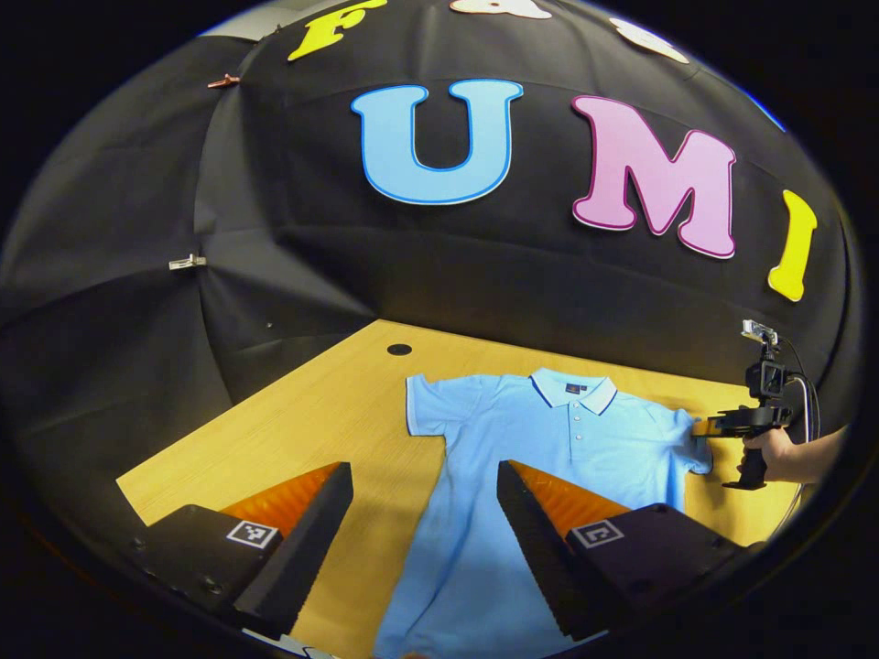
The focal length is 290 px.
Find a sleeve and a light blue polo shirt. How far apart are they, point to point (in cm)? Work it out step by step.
Sleeve: pixel (440, 401), depth ≈ 46.3 cm
Light blue polo shirt: pixel (555, 422), depth ≈ 40.5 cm
Offset in the image plane ≈ 17.9 cm
Depth offset = 46.3 - 40.5 = 5.8 cm
Straight-line distance = √(offset in the image plane² + depth offset²) = √(17.9² + 5.8²) = 18.8 cm
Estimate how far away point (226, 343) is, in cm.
64.6
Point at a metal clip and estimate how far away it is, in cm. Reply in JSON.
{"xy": [192, 259], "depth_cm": 52.3}
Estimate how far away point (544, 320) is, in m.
0.56
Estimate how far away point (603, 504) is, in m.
0.09
